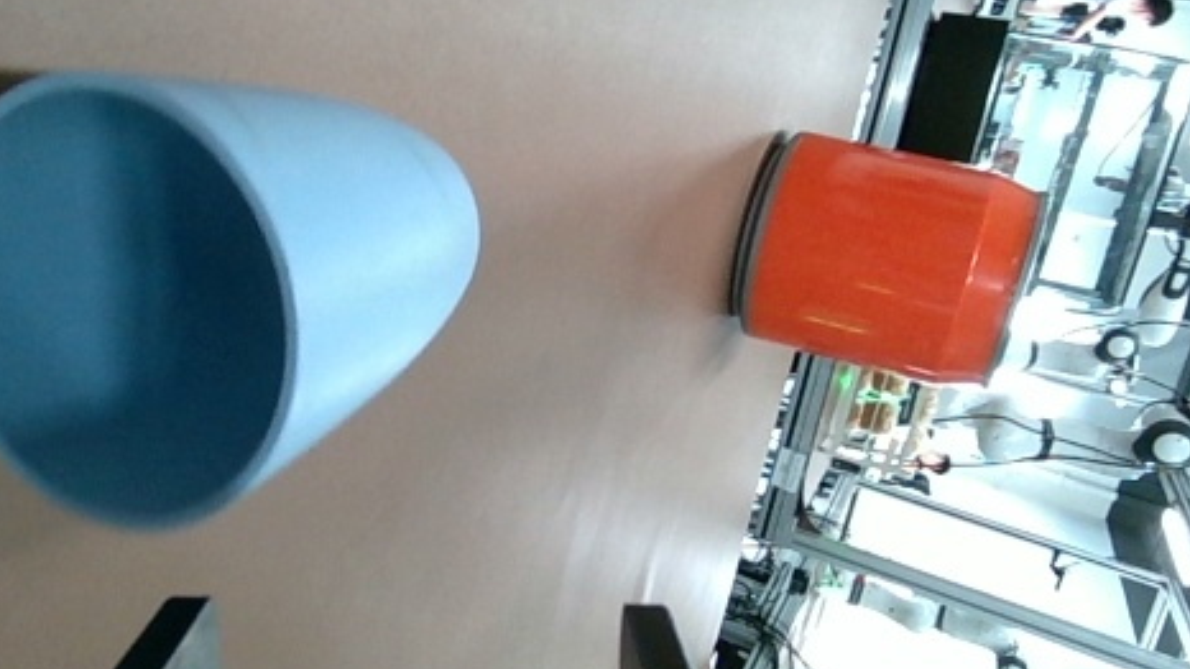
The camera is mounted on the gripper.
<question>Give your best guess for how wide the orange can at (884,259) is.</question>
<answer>19.6cm</answer>
